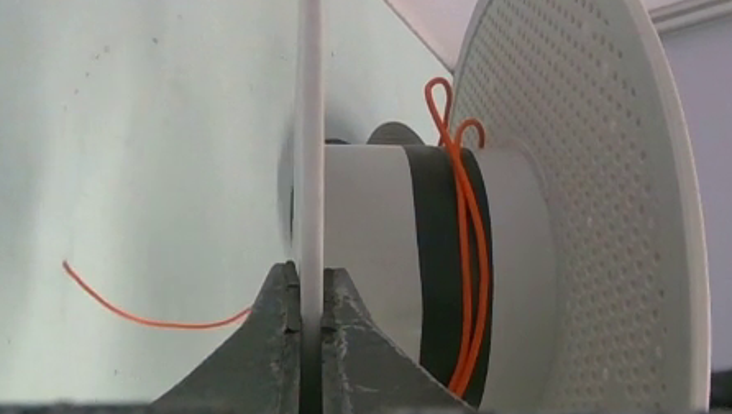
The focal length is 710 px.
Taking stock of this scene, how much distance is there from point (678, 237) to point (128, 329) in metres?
0.334

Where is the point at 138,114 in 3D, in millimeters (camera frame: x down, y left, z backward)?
(-58, 143, -435)

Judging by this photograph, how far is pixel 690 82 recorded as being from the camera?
36.39 inches

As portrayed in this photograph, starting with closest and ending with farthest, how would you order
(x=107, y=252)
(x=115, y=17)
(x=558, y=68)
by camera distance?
1. (x=558, y=68)
2. (x=107, y=252)
3. (x=115, y=17)

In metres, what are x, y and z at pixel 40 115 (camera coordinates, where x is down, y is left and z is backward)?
(-0.049, 0.175, -0.368)

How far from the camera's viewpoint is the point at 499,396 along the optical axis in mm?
181

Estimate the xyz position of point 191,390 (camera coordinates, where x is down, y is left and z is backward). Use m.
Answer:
(0.022, 0.021, -0.083)

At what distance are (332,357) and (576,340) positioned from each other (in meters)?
0.086

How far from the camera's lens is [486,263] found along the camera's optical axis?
0.178 meters

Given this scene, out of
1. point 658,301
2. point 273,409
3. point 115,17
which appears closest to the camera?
point 273,409

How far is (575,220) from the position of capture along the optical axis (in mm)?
165

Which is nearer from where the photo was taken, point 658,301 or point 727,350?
point 658,301

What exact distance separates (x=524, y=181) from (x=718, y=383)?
247 mm

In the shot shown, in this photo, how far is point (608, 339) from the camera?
148 millimetres

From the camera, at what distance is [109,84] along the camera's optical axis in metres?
0.416

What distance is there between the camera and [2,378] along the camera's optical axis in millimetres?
320

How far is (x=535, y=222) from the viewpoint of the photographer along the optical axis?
180 millimetres

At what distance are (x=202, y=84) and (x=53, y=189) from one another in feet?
0.533

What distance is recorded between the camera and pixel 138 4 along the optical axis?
1.489ft

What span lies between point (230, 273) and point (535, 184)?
336mm

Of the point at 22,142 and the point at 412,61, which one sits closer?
the point at 22,142

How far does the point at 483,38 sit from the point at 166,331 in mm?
284
